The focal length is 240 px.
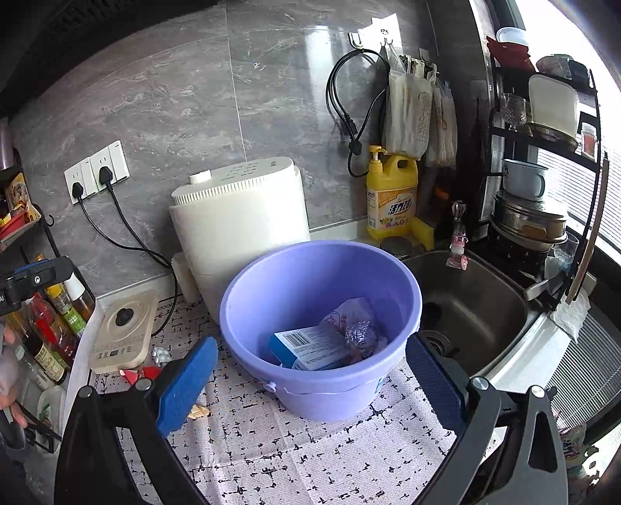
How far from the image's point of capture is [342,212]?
0.606 meters

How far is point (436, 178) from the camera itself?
0.589 meters

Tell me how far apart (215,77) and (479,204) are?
0.700 m

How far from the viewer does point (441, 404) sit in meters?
0.069

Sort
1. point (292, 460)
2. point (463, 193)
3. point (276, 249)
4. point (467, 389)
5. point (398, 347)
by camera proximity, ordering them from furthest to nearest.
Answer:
1. point (463, 193)
2. point (276, 249)
3. point (292, 460)
4. point (398, 347)
5. point (467, 389)

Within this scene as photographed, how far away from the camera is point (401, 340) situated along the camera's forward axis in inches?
6.50

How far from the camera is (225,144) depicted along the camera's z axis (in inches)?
16.87

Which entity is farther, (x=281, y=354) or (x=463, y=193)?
(x=463, y=193)

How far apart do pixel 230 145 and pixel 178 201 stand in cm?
23.1

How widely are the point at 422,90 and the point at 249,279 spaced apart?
56.1 centimetres

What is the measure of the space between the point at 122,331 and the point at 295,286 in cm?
40.8

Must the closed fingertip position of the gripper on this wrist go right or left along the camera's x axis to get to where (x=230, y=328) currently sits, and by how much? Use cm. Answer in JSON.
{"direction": "left", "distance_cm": 7.1}

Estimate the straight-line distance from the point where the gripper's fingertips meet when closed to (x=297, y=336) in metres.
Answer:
0.154

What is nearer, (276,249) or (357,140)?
(276,249)

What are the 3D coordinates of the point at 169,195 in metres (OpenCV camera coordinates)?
(-0.303, -0.153, 0.434)

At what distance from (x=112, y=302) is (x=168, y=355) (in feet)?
0.976

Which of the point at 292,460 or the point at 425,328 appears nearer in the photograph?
the point at 292,460

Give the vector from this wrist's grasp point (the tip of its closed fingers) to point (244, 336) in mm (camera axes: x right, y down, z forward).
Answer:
(-70, 37, 106)

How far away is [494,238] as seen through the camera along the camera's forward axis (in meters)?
0.459

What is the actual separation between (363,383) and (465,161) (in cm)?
63.4

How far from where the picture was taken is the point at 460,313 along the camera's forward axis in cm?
54.2

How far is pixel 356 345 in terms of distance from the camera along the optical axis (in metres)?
0.280

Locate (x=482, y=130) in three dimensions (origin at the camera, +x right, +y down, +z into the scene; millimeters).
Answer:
(453, -358, 428)

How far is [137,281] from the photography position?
0.490 meters

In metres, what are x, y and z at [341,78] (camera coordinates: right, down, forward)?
(0.071, -0.432, 0.421)

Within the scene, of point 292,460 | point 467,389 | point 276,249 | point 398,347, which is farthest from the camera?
point 276,249

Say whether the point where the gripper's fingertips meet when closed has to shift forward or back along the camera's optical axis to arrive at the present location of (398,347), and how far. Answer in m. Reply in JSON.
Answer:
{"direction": "forward", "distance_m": 0.032}
